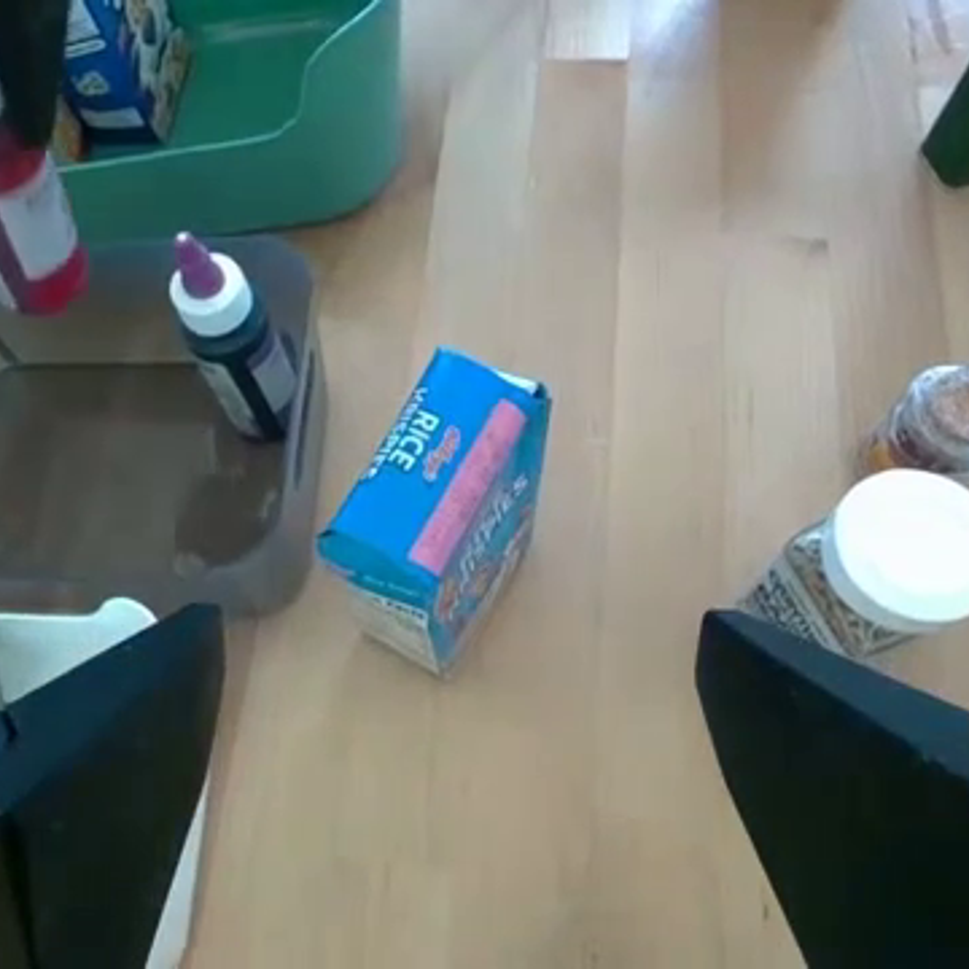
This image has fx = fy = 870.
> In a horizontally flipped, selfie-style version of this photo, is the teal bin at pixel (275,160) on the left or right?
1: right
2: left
1
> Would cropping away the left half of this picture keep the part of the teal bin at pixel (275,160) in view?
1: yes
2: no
2
